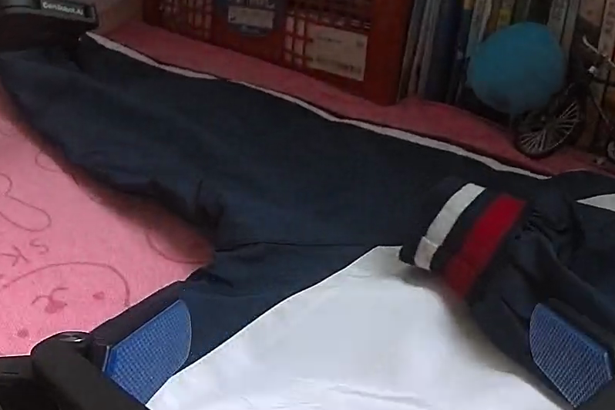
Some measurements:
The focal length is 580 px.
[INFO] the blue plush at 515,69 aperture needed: 75mm
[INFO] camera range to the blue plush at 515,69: 424mm
